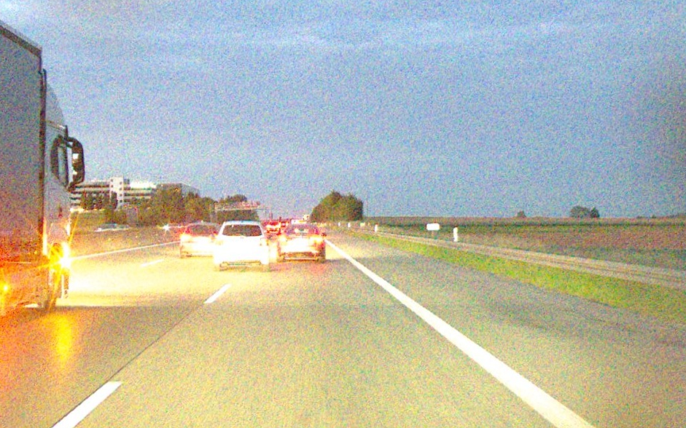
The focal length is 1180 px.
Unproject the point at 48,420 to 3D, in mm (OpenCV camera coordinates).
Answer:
(-2259, 1511, 9006)

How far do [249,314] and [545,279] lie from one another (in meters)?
12.4

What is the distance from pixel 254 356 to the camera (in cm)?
1325

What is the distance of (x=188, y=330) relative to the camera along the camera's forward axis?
53.1 feet

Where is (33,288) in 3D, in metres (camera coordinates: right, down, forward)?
(-4.71, 1.09, 17.90)

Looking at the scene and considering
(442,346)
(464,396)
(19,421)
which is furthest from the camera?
(442,346)

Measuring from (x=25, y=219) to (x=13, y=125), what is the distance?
1437mm

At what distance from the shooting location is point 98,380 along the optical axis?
11.1 metres

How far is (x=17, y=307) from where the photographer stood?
17.3 metres

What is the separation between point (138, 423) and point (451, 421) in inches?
94.7

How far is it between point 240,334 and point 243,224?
63.2 ft

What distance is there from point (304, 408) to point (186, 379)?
1923mm

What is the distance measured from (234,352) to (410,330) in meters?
3.82

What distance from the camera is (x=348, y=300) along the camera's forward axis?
23.3 meters

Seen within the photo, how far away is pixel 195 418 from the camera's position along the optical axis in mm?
8958

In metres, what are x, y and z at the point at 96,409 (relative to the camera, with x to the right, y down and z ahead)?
(-1.98, 1.50, 9.44)

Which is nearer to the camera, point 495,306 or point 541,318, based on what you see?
point 541,318

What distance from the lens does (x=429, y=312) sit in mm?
19894

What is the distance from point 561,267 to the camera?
28.9 meters

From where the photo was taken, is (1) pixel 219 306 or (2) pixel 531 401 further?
(1) pixel 219 306

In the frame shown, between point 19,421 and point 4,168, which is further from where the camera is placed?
point 4,168

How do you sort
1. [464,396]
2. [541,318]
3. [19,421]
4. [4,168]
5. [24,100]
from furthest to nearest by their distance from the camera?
[541,318] → [24,100] → [4,168] → [464,396] → [19,421]

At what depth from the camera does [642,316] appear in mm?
19411
